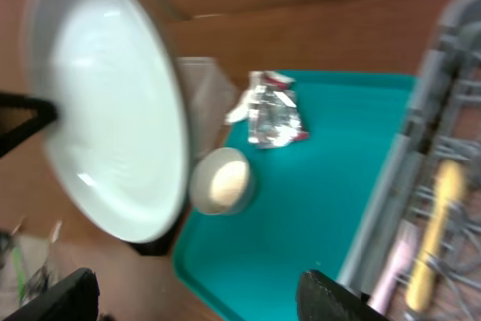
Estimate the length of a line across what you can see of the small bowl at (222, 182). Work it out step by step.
True span ≈ 11.4 cm
Edge pixels: (222, 148), (222, 213)
Span in the image = 213 − 148 = 65 px
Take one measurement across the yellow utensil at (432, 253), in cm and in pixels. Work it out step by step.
True span ≈ 15.6 cm
Edge pixels: (418, 311), (456, 163)
Span in the image = √((456 − 418)² + (311 − 163)²) = 153 px
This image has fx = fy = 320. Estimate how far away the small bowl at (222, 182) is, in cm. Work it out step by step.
Distance = focal length × true span ÷ span in the image = 320 × 11.4 ÷ 65 = 56.1 cm
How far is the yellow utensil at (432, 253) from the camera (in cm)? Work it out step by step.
Distance = focal length × true span ÷ span in the image = 320 × 15.6 ÷ 153 = 32.6 cm
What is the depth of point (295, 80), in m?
0.563
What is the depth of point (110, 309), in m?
0.681
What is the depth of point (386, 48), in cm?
47.5
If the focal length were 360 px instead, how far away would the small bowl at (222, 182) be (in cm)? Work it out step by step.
Distance = focal length × true span ÷ span in the image = 360 × 11.4 ÷ 65 = 63.1 cm
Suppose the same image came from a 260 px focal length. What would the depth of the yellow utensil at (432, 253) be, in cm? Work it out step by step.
Distance = focal length × true span ÷ span in the image = 260 × 15.6 ÷ 153 = 26.5 cm
